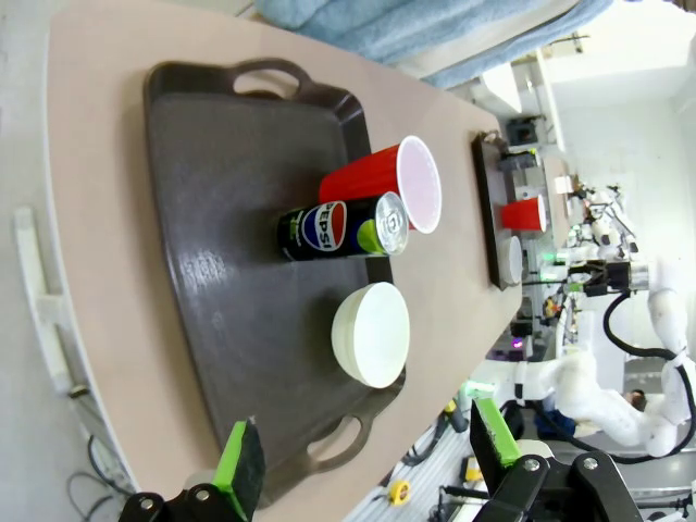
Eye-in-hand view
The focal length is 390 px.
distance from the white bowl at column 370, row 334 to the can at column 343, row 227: 13.2 centimetres.
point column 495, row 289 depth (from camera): 95.6 centimetres.
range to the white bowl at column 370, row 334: 39.5 centimetres.
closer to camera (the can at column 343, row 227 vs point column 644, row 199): The can at column 343, row 227.
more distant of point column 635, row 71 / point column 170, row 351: Point column 635, row 71.
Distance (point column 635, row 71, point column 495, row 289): 360.7 centimetres.
